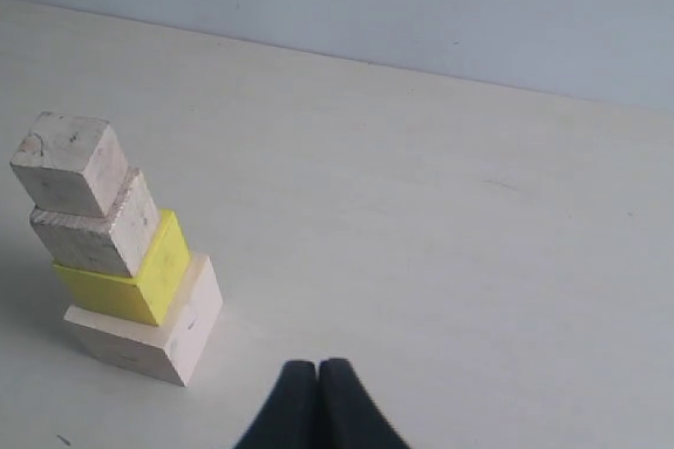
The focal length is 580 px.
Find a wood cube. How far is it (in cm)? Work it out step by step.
Location: (68, 162)
Edge pixels: (62, 212), (75, 116)
Size in pixels = √((75 − 62)² + (212 − 116)²) = 97 px
Physical size ≈ 5.4 cm
Distance = focal length × physical size / size in pixels = 580 × 5.4 / 97 = 32.3 cm
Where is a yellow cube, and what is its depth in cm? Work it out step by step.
Location: (141, 299)
Edge pixels: (80, 306), (189, 252)
Size in pixels = √((189 − 80)² + (306 − 252)²) = 122 px
Physical size ≈ 8.4 cm
Distance = focal length × physical size / size in pixels = 580 × 8.4 / 122 = 39.9 cm
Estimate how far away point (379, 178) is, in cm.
58.6
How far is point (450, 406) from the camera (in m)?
0.453
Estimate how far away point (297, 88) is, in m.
0.663
